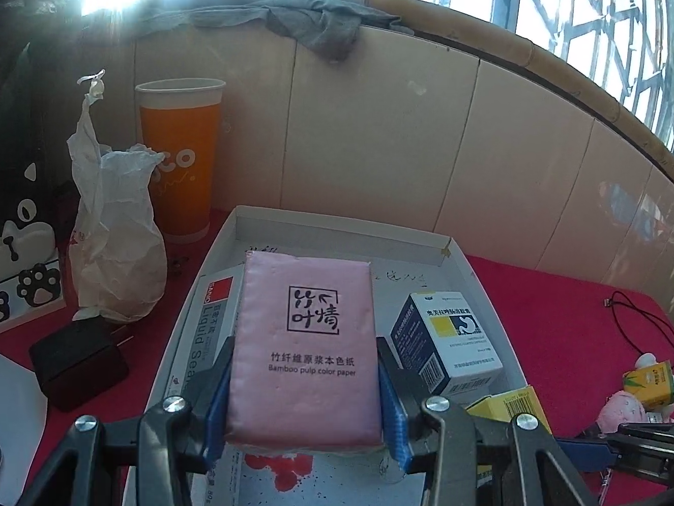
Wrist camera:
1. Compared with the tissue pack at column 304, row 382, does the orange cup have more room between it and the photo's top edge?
No.
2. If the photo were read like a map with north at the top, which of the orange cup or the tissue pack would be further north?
The orange cup.
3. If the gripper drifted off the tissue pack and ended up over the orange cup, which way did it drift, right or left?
Left.
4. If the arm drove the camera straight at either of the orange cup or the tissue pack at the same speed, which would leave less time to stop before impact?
The tissue pack.
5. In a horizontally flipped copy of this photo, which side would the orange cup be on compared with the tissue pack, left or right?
Right.
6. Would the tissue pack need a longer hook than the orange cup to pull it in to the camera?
No.
